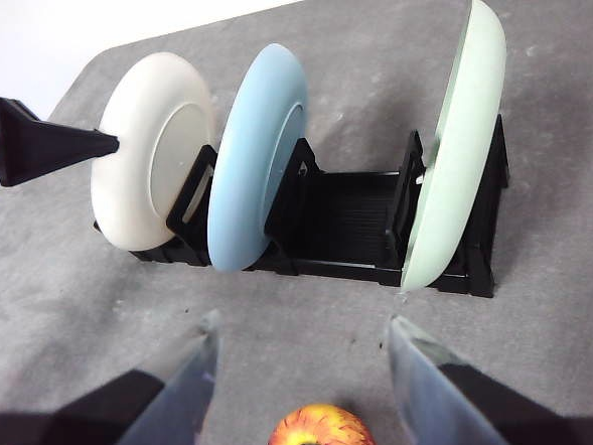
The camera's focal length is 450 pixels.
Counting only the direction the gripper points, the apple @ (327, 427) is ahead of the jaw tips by 11.2 centimeters.
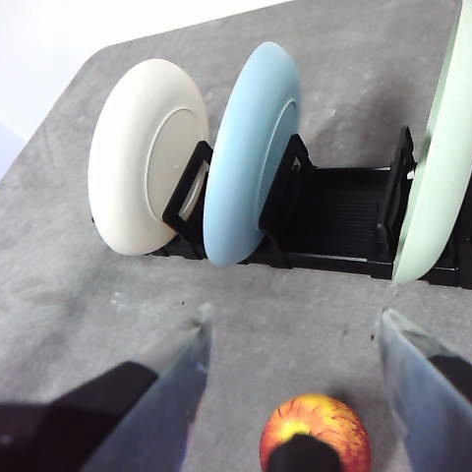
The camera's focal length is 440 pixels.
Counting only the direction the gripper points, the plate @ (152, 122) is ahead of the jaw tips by 29.2 centimeters.
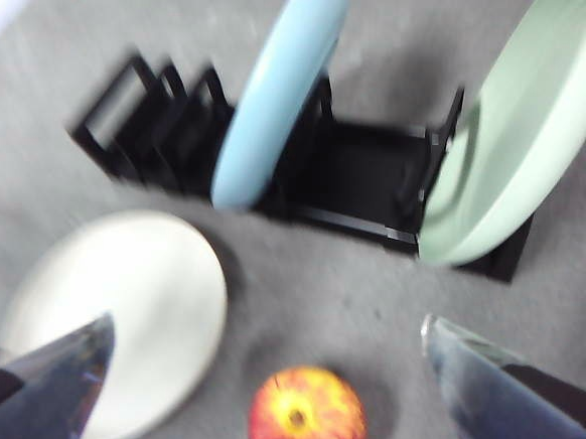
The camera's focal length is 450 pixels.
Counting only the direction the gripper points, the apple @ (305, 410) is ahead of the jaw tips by 9.4 centimeters.
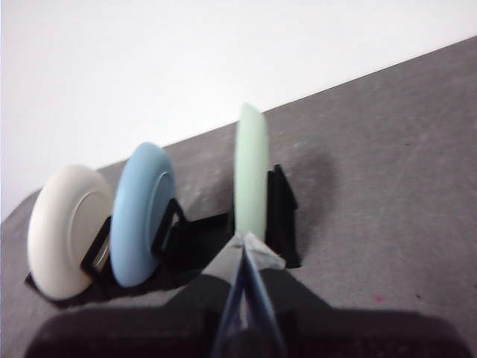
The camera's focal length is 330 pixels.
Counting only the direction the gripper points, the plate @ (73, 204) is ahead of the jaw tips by 30.0 centimeters.
